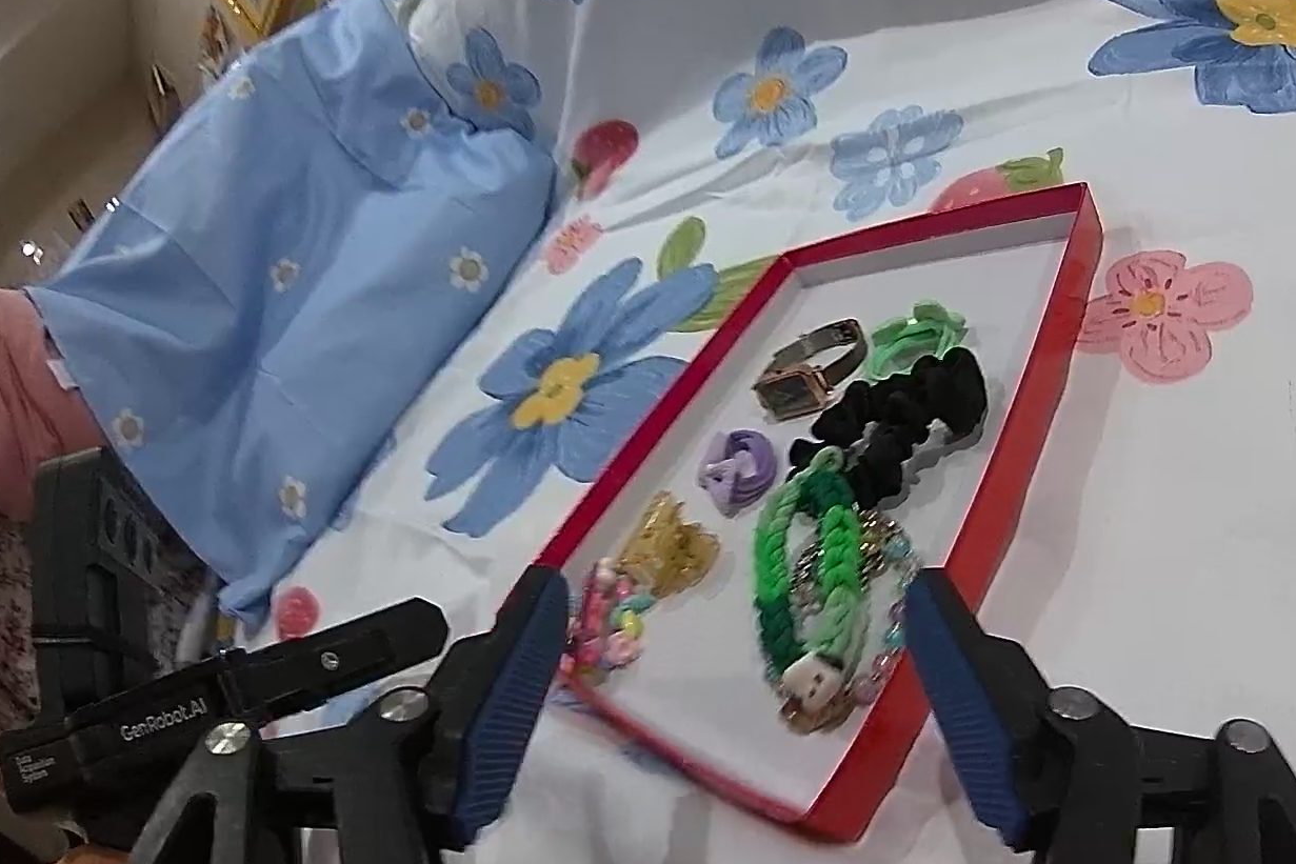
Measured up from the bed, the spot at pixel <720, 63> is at 0.108 m.
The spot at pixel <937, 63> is 0.045 m above the bed.
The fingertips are 0.084 m off the bed.
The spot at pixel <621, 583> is 0.000 m above the bed.
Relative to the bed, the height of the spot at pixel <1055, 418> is 0.000 m.
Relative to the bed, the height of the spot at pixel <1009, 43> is 0.043 m.
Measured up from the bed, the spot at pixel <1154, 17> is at 0.038 m.
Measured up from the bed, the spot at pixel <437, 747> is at 0.129 m.
